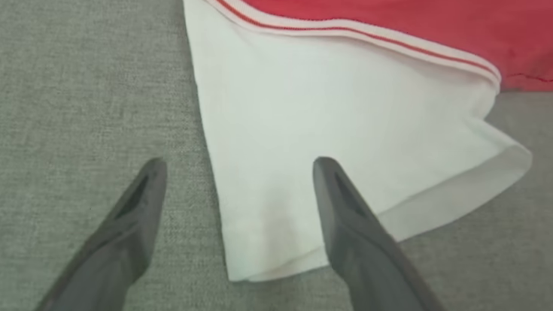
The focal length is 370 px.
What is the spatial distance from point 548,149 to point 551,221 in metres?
0.041

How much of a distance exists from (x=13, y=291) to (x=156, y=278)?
0.142ft

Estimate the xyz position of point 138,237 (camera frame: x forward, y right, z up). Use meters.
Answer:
(0.079, -0.031, -0.019)

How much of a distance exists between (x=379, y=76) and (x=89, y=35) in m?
0.136

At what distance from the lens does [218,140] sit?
0.464 ft

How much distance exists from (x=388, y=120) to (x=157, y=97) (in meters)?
0.099

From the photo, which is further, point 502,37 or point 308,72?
point 502,37

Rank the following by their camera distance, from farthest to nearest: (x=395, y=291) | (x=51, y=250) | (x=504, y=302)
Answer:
(x=504, y=302), (x=51, y=250), (x=395, y=291)

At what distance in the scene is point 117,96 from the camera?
0.479 feet

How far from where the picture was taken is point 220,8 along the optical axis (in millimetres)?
169

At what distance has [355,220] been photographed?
0.278 feet

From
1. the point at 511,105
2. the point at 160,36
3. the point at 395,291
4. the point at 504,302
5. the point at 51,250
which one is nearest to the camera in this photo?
the point at 395,291

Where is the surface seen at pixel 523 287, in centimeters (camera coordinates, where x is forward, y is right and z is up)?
(14.7, 9.5, -5.1)

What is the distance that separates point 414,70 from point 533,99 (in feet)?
0.263

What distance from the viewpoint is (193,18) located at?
0.160 m

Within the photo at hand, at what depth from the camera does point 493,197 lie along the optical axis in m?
0.163

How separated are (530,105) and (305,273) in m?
0.161

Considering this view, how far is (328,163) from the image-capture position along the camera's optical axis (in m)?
0.103

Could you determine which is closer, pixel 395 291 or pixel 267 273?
pixel 395 291

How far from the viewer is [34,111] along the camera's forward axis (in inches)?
5.24

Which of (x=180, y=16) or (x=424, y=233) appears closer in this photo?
(x=424, y=233)

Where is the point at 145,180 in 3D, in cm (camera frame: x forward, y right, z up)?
(9.1, -3.4, -0.7)

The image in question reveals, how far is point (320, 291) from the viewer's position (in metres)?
0.124
